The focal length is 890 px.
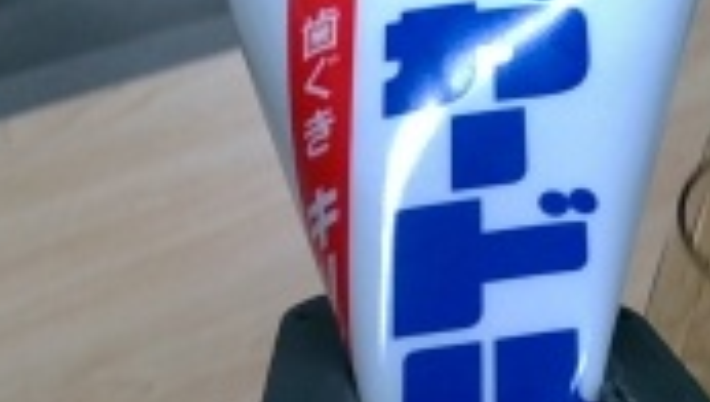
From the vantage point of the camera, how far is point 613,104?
84mm

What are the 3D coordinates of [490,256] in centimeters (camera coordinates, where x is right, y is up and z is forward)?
(1.3, -0.5, 8.3)

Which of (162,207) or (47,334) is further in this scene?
(162,207)

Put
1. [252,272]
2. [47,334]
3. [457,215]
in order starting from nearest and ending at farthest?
[457,215], [47,334], [252,272]

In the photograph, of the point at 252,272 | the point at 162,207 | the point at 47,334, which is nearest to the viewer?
the point at 47,334

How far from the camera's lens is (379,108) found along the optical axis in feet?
0.273

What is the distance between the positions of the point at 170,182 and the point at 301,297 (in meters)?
0.091

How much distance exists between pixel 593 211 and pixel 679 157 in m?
0.343

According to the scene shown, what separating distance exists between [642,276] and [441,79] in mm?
285

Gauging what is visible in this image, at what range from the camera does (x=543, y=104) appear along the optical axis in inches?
3.27

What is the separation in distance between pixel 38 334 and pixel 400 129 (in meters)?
0.278

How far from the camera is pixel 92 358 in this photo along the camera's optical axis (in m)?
0.317

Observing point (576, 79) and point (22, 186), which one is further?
point (22, 186)

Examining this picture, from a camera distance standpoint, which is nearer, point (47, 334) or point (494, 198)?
point (494, 198)

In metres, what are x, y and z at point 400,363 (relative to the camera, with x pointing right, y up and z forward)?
(0.004, -0.015, 0.083)

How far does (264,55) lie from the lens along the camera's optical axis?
88 millimetres

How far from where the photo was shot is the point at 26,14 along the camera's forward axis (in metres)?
1.632

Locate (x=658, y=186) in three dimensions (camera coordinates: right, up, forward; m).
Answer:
(0.132, 0.006, 0.388)

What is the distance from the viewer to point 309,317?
3.89 inches

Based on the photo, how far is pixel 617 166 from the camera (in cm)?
8.4

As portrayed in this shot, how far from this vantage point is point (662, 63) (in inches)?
3.35

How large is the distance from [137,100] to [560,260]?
38.3 centimetres
